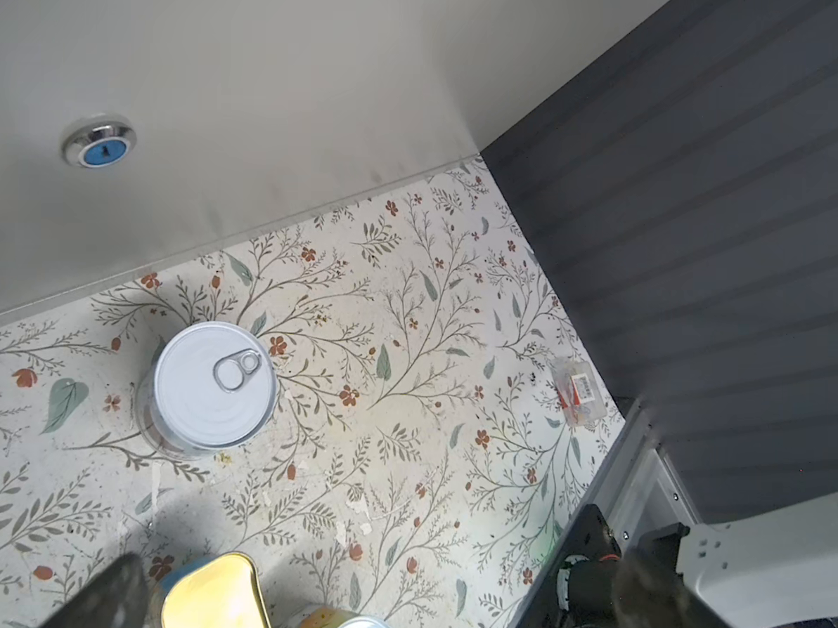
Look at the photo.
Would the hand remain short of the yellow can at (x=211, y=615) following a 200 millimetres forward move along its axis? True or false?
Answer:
false
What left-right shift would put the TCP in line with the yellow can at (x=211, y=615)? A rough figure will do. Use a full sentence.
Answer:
The horizontal offset in the image from the tool tip to the yellow can at (x=211, y=615) is 91 millimetres left.
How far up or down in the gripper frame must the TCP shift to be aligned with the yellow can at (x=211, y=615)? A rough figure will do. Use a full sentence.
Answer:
In the end effector frame, the vertical misalignment between the approach axis and the yellow can at (x=211, y=615) is 174 millimetres down.
